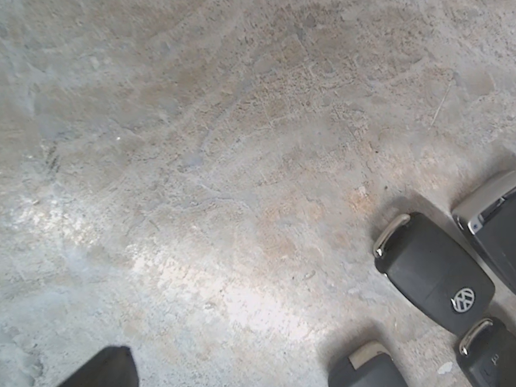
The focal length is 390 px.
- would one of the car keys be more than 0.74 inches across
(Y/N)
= Y.
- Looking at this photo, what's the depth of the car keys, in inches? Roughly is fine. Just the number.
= 7
